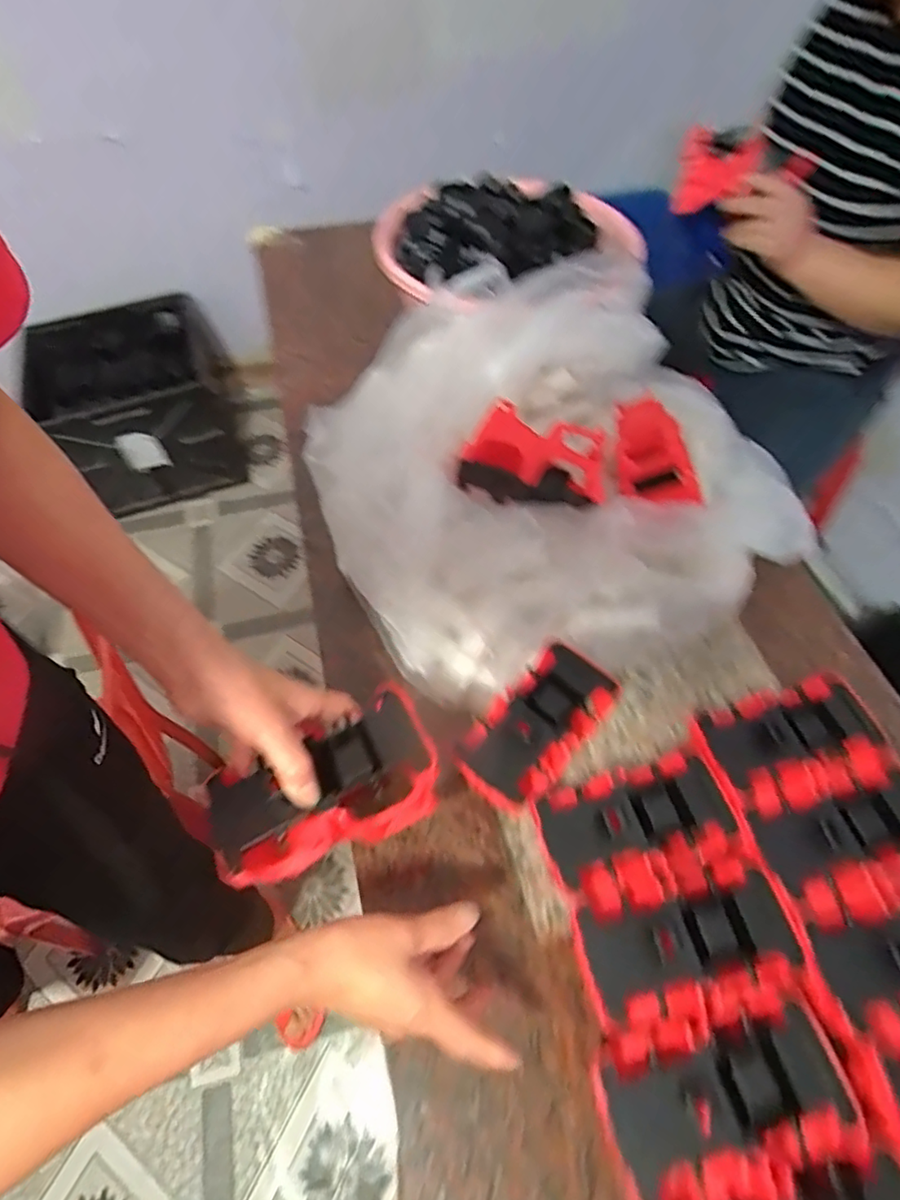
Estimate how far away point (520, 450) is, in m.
0.610
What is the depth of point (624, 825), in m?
0.460
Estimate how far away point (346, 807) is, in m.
0.388
